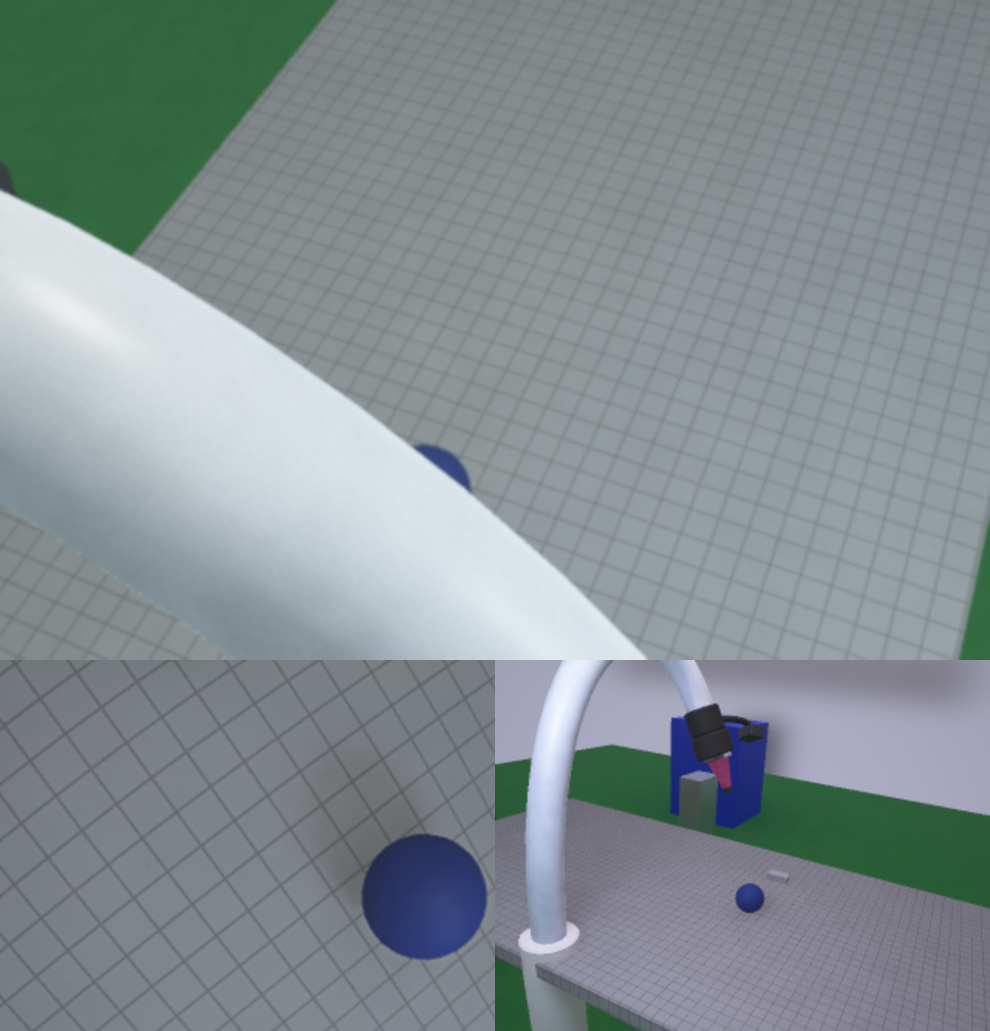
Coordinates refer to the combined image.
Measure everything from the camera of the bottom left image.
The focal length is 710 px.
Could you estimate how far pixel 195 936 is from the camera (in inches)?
12.26

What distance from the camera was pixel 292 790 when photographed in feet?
1.033

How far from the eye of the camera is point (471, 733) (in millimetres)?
336

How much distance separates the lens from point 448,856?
0.940ft

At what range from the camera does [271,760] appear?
1.020 ft

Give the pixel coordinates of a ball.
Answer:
(424, 897)

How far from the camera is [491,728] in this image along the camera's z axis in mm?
338

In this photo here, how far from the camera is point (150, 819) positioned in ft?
0.984
